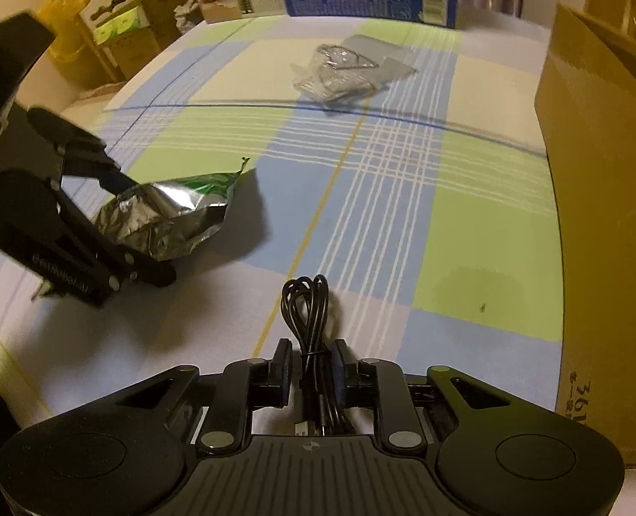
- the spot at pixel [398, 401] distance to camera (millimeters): 70
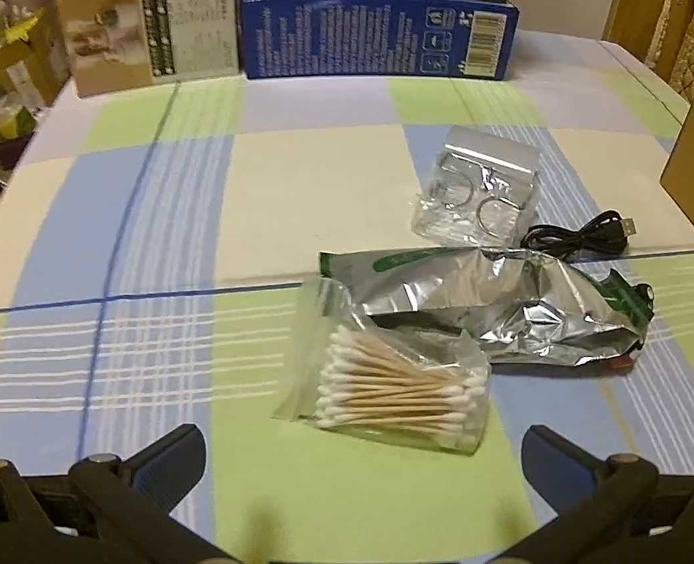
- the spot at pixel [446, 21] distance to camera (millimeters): 440
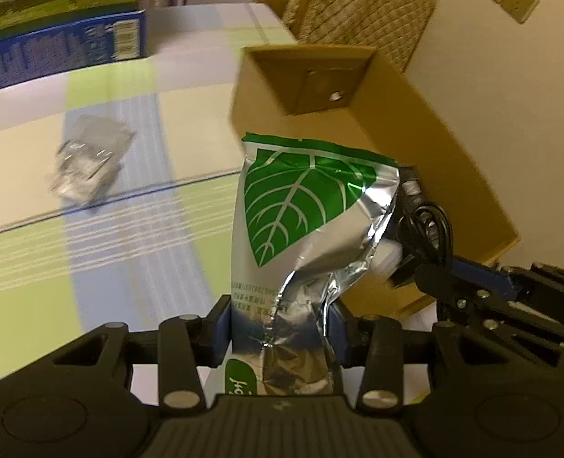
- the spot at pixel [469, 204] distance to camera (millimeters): 376
